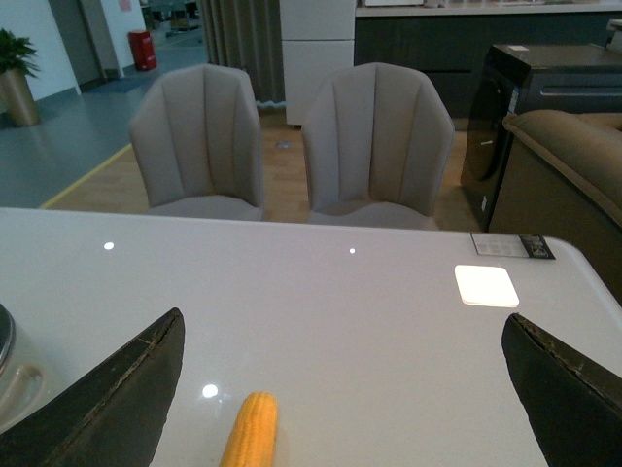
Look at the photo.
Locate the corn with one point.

(x=251, y=430)

